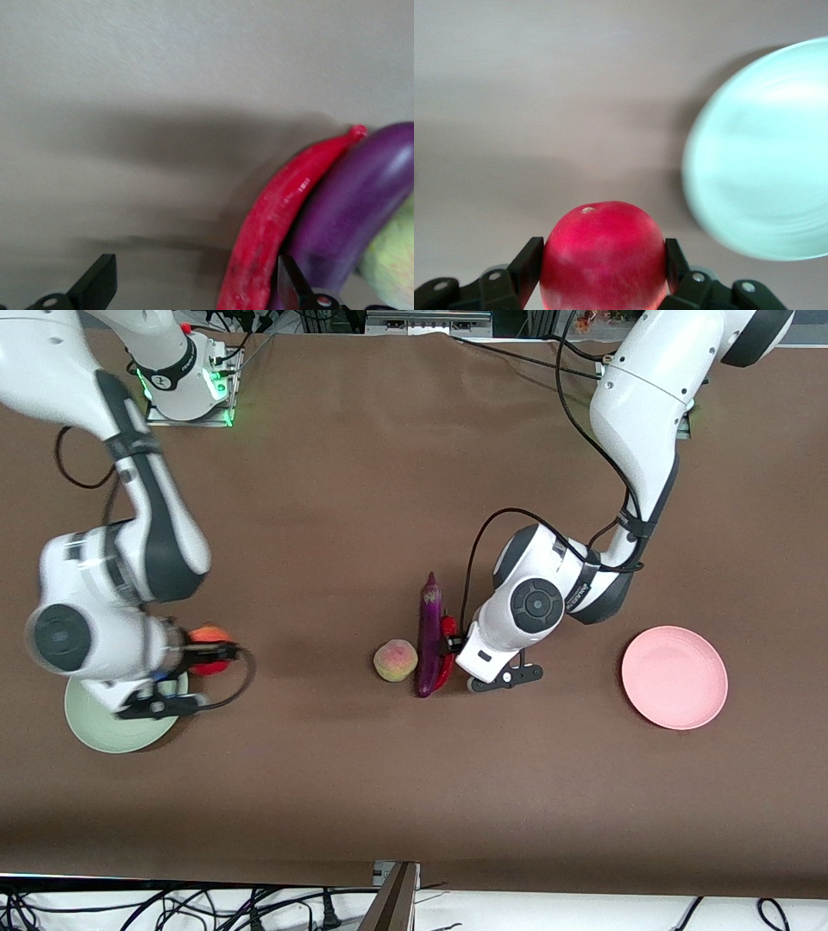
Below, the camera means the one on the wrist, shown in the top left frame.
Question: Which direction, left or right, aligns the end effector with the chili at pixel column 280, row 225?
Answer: right

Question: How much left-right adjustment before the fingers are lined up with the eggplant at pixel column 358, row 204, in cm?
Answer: right by 8.2cm

